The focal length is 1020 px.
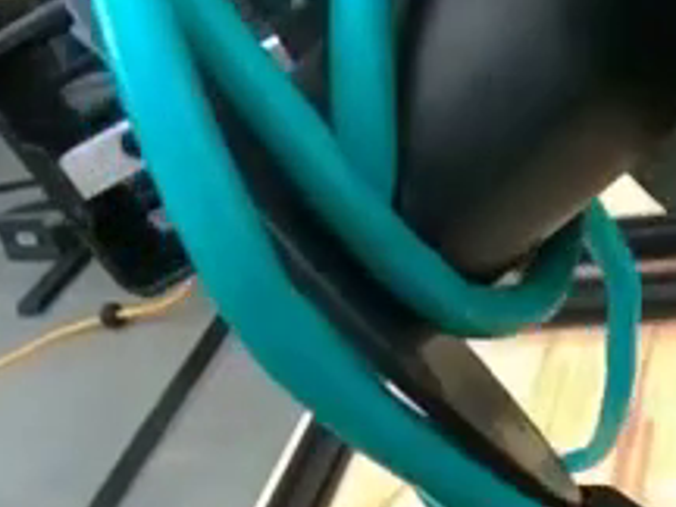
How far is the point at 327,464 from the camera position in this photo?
1.674 ft

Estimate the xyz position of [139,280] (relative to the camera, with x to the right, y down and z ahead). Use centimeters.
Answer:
(-4.1, 0.6, 21.9)

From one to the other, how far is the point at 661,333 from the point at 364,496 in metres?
0.17

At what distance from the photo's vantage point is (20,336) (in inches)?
105.21

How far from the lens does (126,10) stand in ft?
0.26

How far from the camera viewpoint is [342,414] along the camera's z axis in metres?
0.08

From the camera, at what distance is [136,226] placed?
0.22 meters

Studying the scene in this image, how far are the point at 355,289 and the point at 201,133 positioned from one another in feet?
0.09

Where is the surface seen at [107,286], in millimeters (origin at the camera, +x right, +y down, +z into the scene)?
(-588, 93, 2719)

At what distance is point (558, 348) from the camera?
1.734 ft

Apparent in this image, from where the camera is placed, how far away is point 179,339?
2.35 meters

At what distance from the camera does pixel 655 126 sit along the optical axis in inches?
4.43

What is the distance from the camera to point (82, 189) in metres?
0.21

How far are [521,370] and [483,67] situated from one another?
0.43 meters

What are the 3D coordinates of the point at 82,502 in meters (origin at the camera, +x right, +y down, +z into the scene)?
(-0.488, 0.484, 1.978)
